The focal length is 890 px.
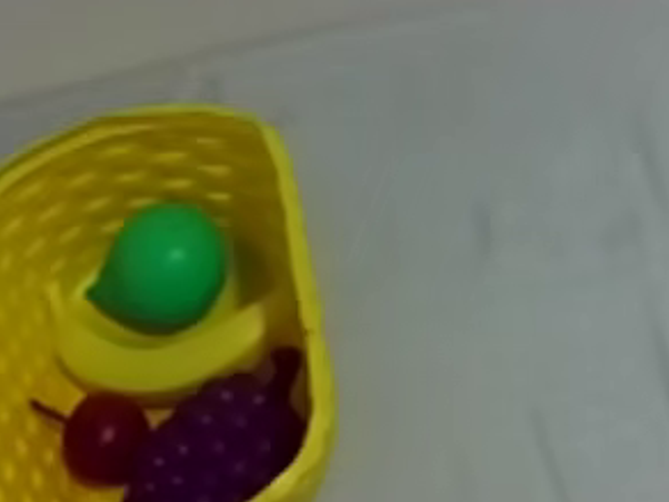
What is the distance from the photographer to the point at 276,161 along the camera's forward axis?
45.4 centimetres

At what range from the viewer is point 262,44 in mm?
628

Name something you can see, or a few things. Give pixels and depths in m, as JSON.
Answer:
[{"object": "banana", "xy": [166, 347], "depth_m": 0.467}, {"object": "grapes", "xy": [211, 452], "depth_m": 0.428}, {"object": "green pear", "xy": [163, 264], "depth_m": 0.467}, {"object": "small red fruit", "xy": [104, 441], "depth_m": 0.447}]

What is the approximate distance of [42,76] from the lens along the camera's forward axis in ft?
2.134

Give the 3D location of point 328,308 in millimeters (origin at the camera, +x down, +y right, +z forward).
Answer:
(34, -3, 521)

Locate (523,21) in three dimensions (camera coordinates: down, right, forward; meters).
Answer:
(-0.159, 0.128, 0.587)

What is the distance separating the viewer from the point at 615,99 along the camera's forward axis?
0.545 metres

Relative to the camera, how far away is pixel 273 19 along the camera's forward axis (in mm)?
619

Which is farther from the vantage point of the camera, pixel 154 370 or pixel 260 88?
pixel 260 88

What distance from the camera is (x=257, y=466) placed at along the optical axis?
16.49 inches

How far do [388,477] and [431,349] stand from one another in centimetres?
7.7

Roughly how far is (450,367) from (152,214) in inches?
7.33

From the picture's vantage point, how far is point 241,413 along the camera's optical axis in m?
0.436

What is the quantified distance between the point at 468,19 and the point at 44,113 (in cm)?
31.9

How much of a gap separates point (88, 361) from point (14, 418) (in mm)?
59

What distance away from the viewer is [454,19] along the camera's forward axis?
0.599 m

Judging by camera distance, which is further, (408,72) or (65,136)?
(408,72)
